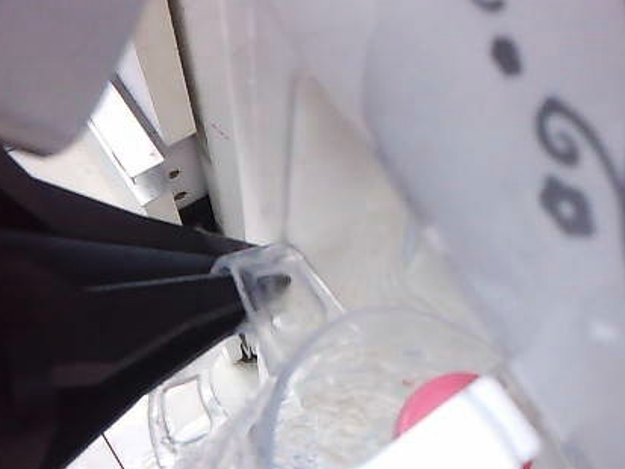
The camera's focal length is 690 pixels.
Which is nearer in depth, point (460, 413) or point (18, 236)? Use a full sentence.
Comparing point (460, 413) and point (18, 236), the smaller distance from the camera belongs to point (460, 413).
Say whether point (117, 245) is located less than 6.1 centimeters from the camera that shot this.
No
whether point (103, 345) is farther from the viewer than point (143, 80)
No
Distance of point (129, 295) from the lens? Use a full sentence.
Point (129, 295) has a depth from the camera of 13.7 centimeters.
What's the distance to point (37, 427) from the camera position? Use a full sentence.
The camera is separated from point (37, 427) by 11.7 centimeters.
